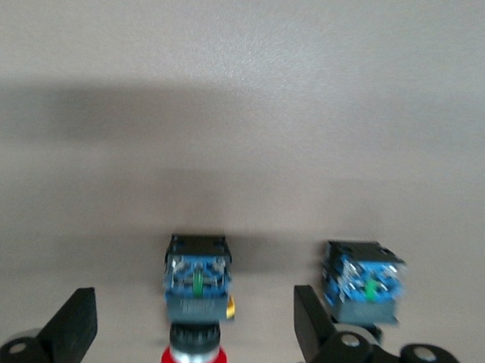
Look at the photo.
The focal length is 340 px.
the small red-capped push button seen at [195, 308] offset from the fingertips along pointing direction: 12 millimetres
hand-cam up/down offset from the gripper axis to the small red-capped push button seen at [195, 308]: 15 millimetres down
